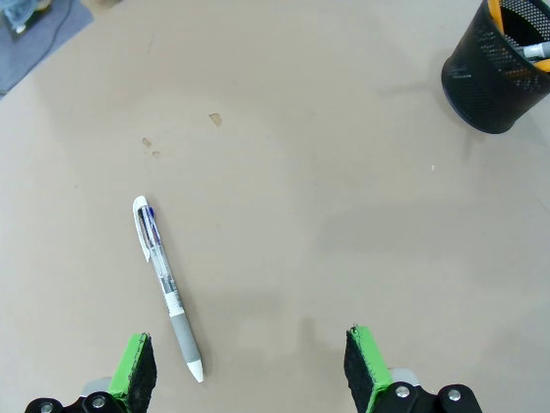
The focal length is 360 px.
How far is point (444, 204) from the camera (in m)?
0.232
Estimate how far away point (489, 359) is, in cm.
21.3
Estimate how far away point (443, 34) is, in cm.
24.4
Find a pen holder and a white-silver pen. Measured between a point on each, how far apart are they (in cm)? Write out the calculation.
Pen holder: at (496, 68), depth ≈ 16.4 cm
White-silver pen: at (167, 287), depth ≈ 24.6 cm
Gap in the image plane ≈ 25.7 cm
Depth gap = 24.6 − 16.4 = 8.2 cm
Straight-line distance = √(gap in the image plane² + depth gap²) = √(25.7² + 8.2²) = 27.0 cm
